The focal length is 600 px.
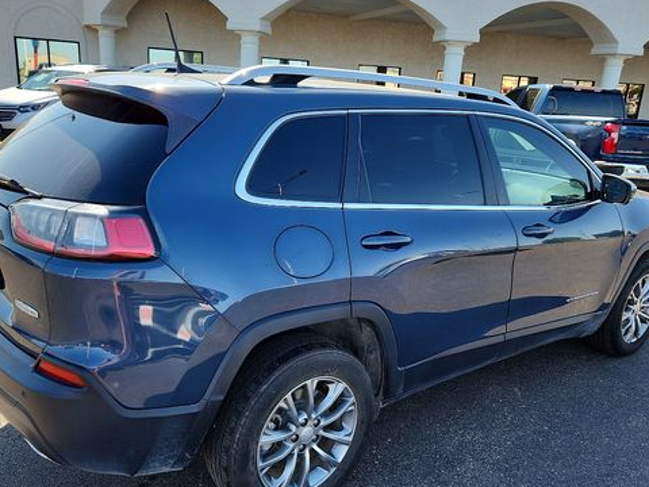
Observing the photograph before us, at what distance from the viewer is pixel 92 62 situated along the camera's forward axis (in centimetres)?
1978

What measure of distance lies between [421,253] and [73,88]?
1680 mm

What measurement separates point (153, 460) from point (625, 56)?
20.1 meters

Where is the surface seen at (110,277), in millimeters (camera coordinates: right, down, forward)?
(-712, 115, 1975)

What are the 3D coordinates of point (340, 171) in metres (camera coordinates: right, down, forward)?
(0.07, -0.31, 2.58)

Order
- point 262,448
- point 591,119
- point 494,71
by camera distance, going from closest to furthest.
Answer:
1. point 262,448
2. point 591,119
3. point 494,71

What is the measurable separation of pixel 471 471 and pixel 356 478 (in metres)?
0.59

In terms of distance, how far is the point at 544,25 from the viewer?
21094 mm

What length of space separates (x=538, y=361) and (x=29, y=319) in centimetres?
344

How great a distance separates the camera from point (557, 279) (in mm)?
3540

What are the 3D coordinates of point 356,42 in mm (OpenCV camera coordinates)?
(1163, -7350, 22061)

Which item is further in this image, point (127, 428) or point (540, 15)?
point (540, 15)

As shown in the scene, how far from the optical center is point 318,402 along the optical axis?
259 cm

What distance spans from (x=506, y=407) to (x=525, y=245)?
1.06m

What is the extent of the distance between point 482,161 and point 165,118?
5.62 feet

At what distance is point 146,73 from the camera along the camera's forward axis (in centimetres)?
274

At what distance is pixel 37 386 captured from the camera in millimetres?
2058

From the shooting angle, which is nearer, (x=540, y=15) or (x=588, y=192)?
(x=588, y=192)

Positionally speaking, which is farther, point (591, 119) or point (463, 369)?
point (591, 119)

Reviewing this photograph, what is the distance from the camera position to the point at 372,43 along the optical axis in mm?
22175

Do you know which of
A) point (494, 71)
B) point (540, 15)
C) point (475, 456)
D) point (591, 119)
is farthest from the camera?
point (494, 71)

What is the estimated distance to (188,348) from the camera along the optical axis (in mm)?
2101

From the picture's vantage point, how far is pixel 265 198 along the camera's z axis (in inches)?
90.6
